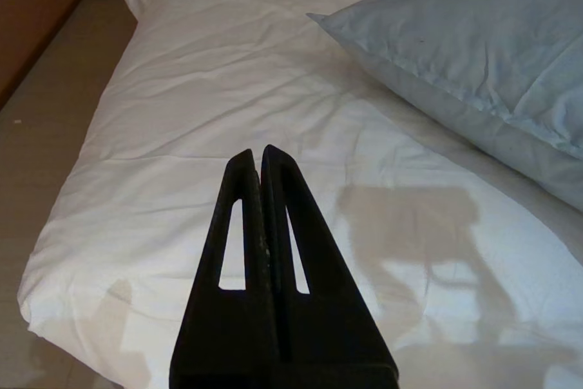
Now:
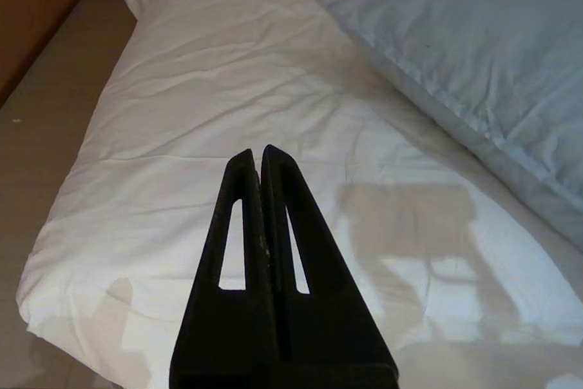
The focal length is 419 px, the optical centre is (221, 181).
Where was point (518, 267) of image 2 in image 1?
[518, 267]
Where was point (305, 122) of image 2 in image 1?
[305, 122]
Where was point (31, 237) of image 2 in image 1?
[32, 237]
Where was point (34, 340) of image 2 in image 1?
[35, 340]
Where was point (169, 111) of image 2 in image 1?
[170, 111]
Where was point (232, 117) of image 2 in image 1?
[233, 118]
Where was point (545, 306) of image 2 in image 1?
[545, 306]
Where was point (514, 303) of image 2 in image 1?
[513, 302]
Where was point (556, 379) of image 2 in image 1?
[556, 378]
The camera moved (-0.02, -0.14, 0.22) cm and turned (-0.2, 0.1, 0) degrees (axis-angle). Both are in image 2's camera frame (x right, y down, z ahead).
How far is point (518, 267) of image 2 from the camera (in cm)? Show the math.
In image 1: (518, 267)
Lens distortion: small
With the camera's turn undone = (518, 267) rotated by (0.2, -0.1, 0) degrees = (517, 265)
Parallax in y = 265 - 267 = -2 px, too small to triangulate
Depth by eye ~ 40.2 cm
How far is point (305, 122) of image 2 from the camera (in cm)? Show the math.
In image 1: (305, 122)
Lens distortion: small
With the camera's turn undone = (305, 122) rotated by (0.2, -0.1, 0) degrees = (304, 121)
Parallax in x = 304 - 305 = -1 px, too small to triangulate
Depth by eye ~ 55.2 cm
